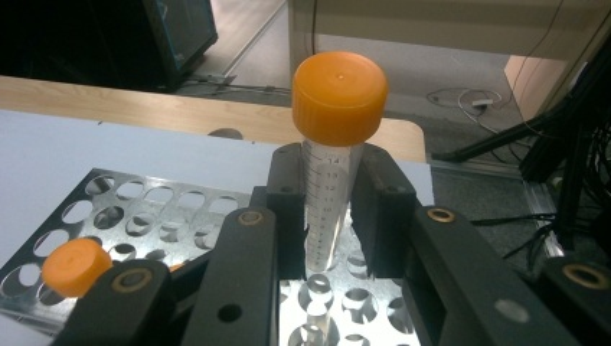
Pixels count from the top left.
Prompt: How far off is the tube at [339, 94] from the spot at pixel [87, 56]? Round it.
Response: Roughly 164 cm.

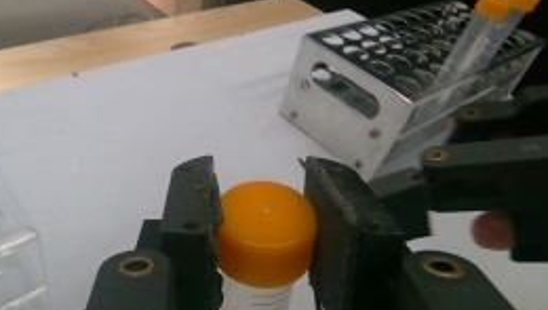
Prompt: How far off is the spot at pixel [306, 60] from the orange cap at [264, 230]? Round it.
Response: Roughly 29 cm.

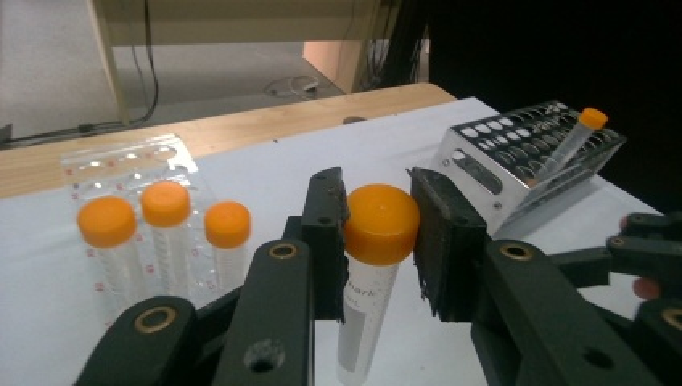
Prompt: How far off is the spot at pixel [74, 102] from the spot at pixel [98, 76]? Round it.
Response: Roughly 27 cm.

